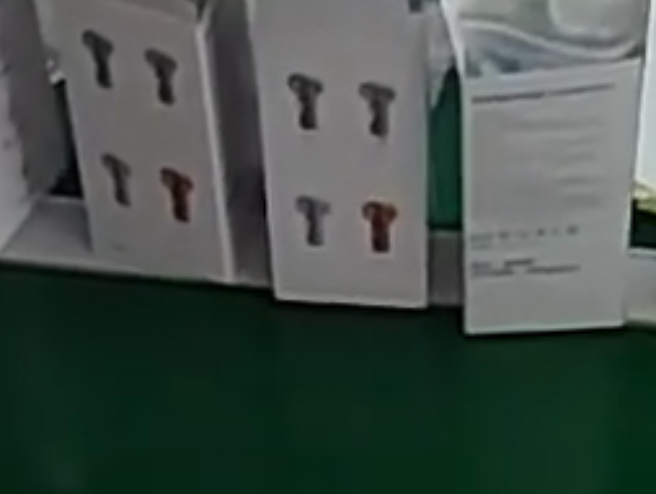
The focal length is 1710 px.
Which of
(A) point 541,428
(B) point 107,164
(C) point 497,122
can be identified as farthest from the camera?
(A) point 541,428

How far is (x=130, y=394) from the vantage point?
91.2cm

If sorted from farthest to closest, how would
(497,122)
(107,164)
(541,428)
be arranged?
(541,428), (107,164), (497,122)

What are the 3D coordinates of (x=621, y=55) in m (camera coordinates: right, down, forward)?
(0.113, -0.074, 0.662)

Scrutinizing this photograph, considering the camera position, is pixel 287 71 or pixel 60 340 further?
pixel 60 340

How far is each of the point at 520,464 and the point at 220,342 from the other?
0.165 metres

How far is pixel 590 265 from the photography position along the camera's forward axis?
29.38 inches

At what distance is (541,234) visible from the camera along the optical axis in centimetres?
73.3

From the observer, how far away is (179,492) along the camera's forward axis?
92.3cm

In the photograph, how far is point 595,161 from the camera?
0.697 metres

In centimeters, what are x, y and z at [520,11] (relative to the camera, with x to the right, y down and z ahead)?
(7.7, -9.4, 68.8)

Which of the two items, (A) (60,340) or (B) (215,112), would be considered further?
(A) (60,340)

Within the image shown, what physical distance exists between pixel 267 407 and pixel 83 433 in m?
0.104

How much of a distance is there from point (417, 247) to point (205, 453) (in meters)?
0.216

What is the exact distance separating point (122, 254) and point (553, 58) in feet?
0.812

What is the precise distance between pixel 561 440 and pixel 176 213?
0.768 ft

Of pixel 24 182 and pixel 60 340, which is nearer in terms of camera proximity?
pixel 24 182

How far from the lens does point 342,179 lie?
73.3 centimetres

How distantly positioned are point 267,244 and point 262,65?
11.1 cm

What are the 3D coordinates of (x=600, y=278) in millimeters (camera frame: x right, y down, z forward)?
(119, 14, 752)

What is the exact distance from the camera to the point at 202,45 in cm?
69.7

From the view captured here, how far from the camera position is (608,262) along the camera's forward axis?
2.446 ft

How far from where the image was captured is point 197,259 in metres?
0.798
